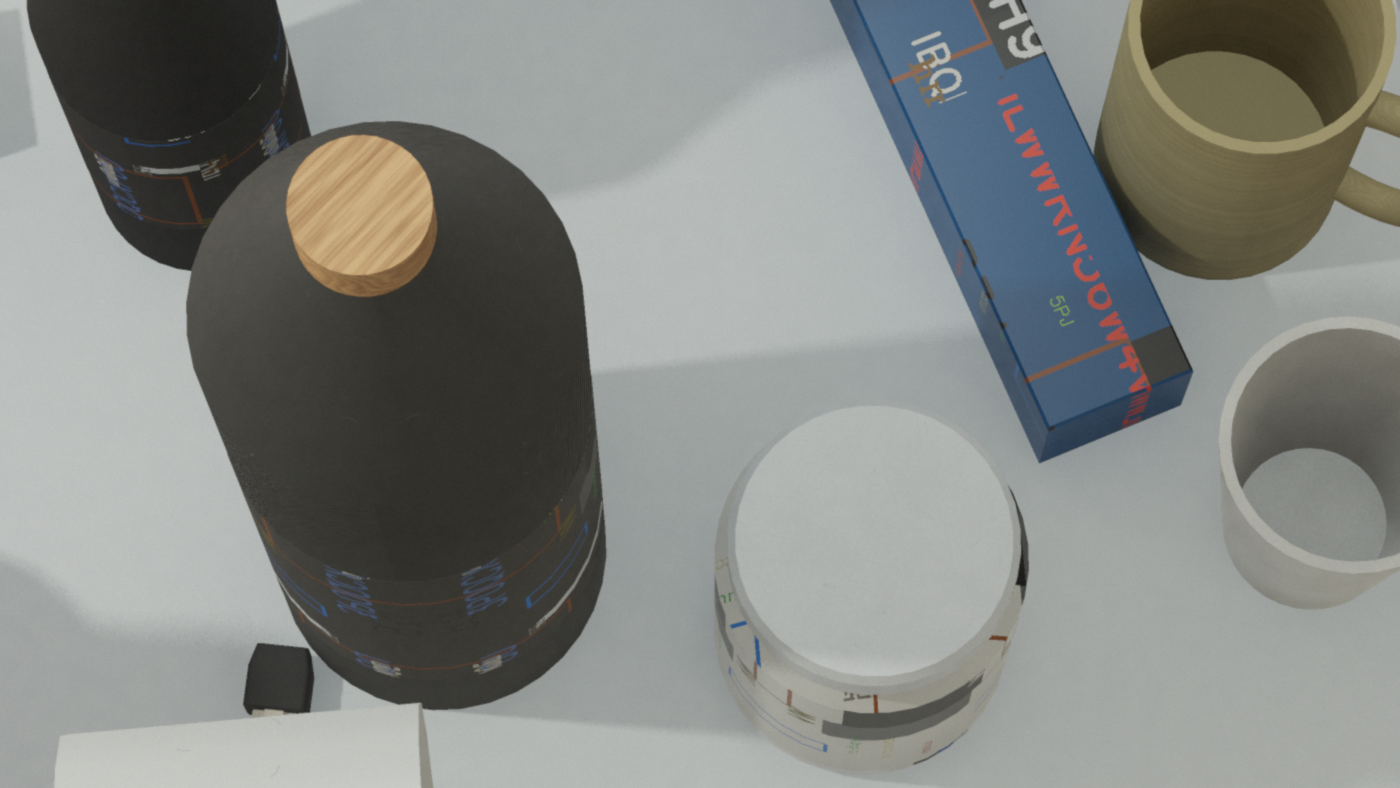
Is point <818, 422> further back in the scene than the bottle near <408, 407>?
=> Yes
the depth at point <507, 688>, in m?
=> 1.26 m
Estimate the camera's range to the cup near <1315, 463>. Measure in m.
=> 1.28 m
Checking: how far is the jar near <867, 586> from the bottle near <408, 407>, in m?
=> 0.18 m
